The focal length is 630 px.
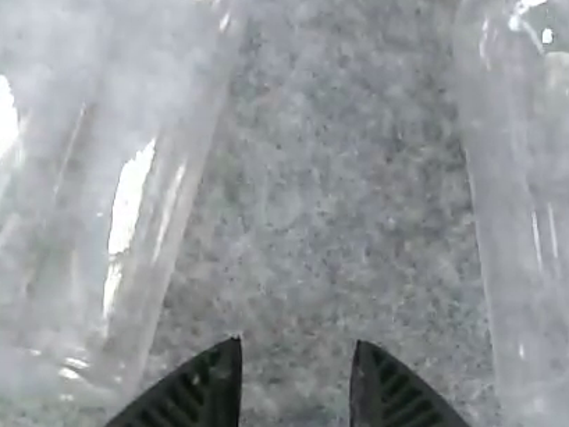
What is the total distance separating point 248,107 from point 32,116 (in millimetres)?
44

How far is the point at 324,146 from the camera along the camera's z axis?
0.463 feet

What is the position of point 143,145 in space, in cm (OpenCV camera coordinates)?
(-2.9, -1.4, 13.5)

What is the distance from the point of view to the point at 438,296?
0.14m

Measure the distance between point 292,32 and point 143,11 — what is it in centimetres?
3.2

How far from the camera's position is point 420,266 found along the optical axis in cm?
14.2

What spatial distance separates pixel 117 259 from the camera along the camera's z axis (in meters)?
0.13

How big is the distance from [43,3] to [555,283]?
129 mm

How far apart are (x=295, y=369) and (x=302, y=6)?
80mm

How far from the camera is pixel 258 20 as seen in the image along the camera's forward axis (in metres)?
0.14

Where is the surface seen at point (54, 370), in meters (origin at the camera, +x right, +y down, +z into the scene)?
(-0.046, 0.032, 0.127)

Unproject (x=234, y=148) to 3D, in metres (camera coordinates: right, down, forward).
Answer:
(-0.011, -0.014, 0.138)

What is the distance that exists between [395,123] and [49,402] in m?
0.10

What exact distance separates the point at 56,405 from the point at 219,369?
4.0cm

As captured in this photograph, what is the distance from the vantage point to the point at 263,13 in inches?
5.60

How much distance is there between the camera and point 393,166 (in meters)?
0.14

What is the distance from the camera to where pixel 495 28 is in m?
0.15

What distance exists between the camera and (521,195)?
14.8 centimetres
